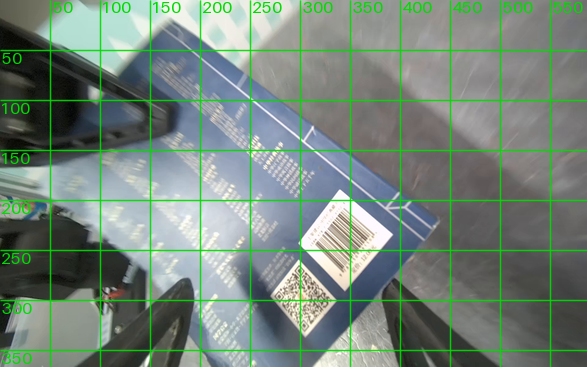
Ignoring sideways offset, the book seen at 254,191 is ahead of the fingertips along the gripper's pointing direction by 3.4 centimeters.
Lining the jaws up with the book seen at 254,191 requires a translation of 1.9 centimeters to the left and 3.2 centimeters up.
